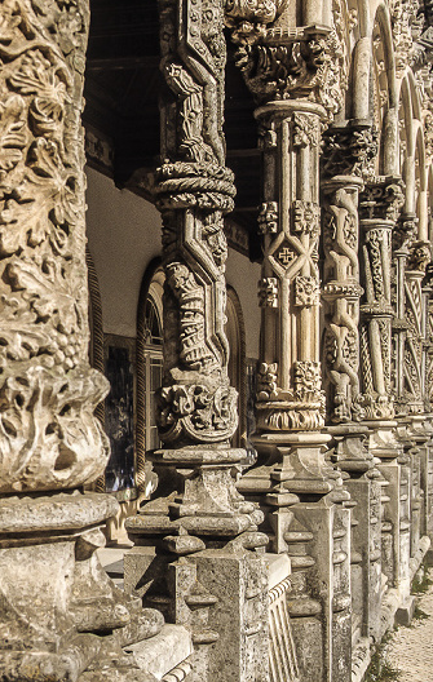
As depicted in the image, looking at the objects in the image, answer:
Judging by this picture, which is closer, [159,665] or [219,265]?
[159,665]

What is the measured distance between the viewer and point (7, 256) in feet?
7.51

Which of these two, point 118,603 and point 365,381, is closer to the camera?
point 118,603

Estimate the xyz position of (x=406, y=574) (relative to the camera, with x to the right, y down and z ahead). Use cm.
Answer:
(183, 225, 1113)

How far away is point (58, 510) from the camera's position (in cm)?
224

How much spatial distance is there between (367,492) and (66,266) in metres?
6.64

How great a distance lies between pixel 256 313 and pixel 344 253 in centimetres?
1039

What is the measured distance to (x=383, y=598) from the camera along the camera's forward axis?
1001 centimetres

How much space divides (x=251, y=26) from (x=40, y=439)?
4.15 metres

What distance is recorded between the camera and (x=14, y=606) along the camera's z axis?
2210mm

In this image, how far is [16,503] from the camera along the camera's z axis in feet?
7.30

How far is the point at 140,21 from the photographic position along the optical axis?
8329 mm

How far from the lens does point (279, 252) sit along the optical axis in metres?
6.98

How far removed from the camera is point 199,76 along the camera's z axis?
4.55 m

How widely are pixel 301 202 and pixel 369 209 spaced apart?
171 inches

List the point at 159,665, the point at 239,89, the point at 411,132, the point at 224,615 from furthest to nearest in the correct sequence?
the point at 411,132
the point at 239,89
the point at 224,615
the point at 159,665

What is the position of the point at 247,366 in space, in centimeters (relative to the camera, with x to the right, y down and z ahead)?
(49, 39, 1801)

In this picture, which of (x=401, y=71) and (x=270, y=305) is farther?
(x=401, y=71)

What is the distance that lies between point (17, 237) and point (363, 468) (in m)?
6.77

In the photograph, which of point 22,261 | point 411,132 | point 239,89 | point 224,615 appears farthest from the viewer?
point 411,132

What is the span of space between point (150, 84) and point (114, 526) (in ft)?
13.4

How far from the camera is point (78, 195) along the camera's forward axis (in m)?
2.45

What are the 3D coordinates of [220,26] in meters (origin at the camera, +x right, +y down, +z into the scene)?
(0.02, -1.28, 4.64)
